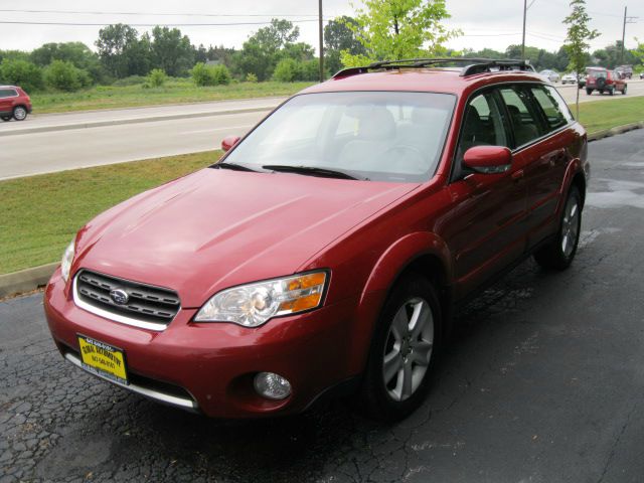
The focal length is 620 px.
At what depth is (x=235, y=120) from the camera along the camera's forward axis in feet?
77.3

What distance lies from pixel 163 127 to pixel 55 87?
1609 inches

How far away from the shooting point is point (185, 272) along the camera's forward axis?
2.66 m

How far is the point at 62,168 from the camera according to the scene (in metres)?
12.5

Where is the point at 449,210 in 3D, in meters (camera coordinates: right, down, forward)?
(0.69, -0.17, 3.38)

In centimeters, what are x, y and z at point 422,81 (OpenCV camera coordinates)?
(66, -106, 412)

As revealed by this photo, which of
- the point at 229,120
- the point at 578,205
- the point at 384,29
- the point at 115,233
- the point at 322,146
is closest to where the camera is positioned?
the point at 115,233

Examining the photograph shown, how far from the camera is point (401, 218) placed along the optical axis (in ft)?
10.0

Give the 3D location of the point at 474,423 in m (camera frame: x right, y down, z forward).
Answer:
(0.77, 0.92, 3.15)

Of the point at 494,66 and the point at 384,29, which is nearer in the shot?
the point at 494,66

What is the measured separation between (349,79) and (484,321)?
1986mm

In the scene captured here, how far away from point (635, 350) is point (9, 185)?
9401 millimetres

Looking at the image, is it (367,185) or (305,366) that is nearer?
(305,366)

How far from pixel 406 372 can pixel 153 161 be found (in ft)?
34.0

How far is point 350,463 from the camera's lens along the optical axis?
9.29 ft

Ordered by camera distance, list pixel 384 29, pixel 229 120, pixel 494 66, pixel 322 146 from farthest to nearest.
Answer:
pixel 229 120 > pixel 384 29 > pixel 494 66 > pixel 322 146

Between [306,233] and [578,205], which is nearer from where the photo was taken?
[306,233]

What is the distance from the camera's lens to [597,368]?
12.3 feet

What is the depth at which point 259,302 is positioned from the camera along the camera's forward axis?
254 cm

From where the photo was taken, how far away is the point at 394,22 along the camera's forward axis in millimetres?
12016

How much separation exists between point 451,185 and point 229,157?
154cm

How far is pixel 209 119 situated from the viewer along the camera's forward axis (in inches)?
955

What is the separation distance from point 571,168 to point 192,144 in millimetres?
12581
